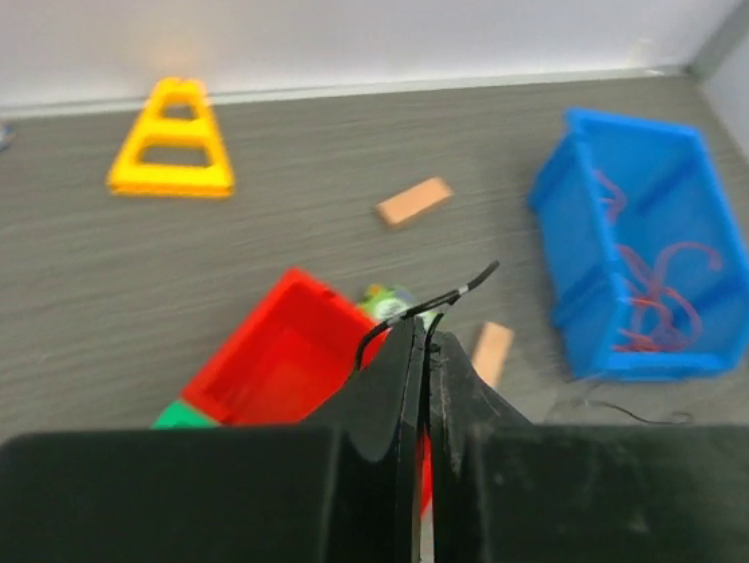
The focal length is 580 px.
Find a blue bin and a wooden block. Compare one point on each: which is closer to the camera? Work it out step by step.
Blue bin: pixel (626, 194), depth: about 65.3 cm
Wooden block: pixel (420, 198), depth: about 57.0 cm
Depths: 57.0 < 65.3
Answer: wooden block
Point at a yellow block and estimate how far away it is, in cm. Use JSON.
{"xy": [136, 178], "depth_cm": 48.8}
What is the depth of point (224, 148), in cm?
54.8
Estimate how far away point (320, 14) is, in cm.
55.1
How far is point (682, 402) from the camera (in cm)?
56.3
